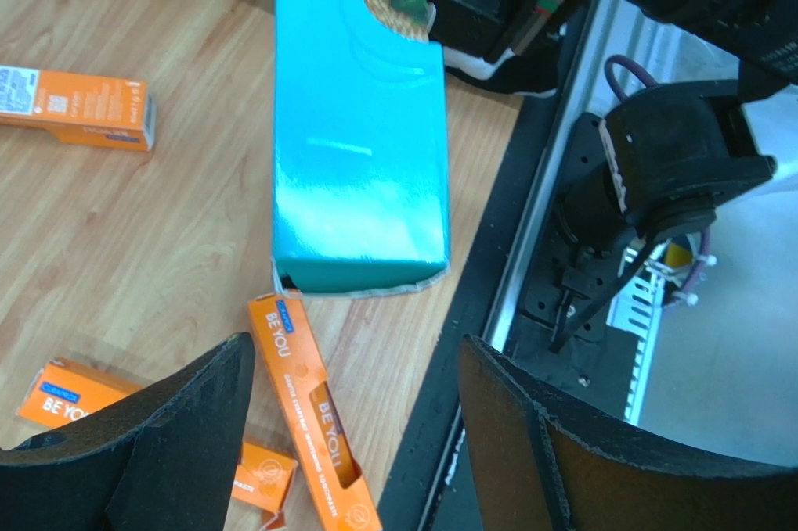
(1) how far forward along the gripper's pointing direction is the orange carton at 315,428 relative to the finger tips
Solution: 5.0 centimeters
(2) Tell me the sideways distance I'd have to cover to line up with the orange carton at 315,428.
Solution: 2.6 centimeters to the left
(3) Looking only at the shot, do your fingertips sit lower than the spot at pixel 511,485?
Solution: no
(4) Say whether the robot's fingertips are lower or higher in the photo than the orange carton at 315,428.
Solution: higher
